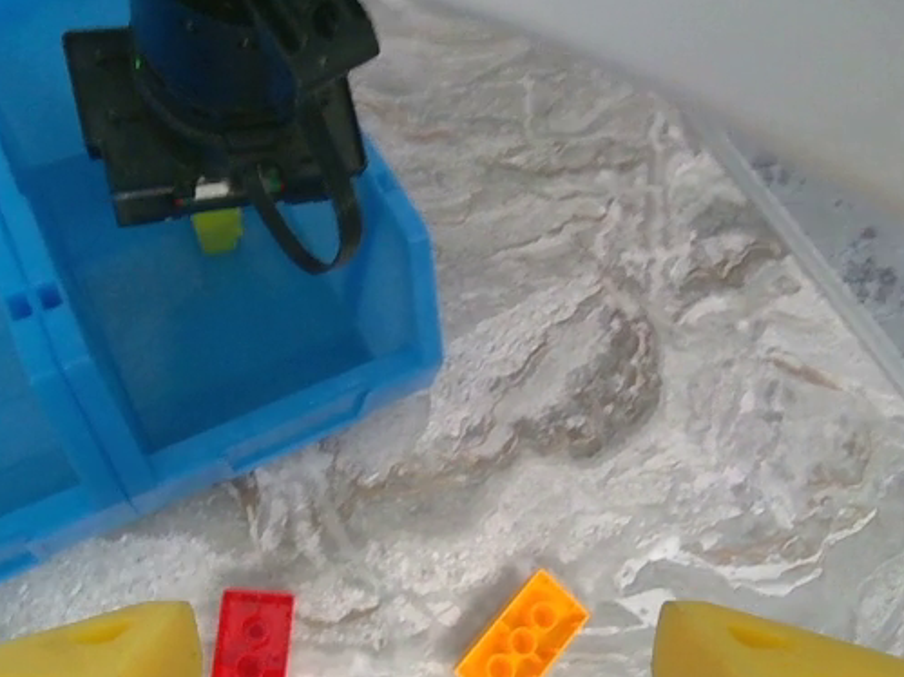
[request] If a level laser beam moves downward across the image from its top, which of the long red block at column 252, row 648 or the small lime green square brick at column 216, row 227 does it cross first?
[reply] The small lime green square brick
[request] With columns numbered from the left edge, is the column shift that would bring the long red block at column 252, row 648 to the centre negative or positive?
[reply] Positive
[request] From the camera's perspective, if the gripper moves sideways to knock the long red block at column 252, row 648 aside, is the gripper side farthest from the long red block at column 252, row 648 its right or left?
[reply] Right
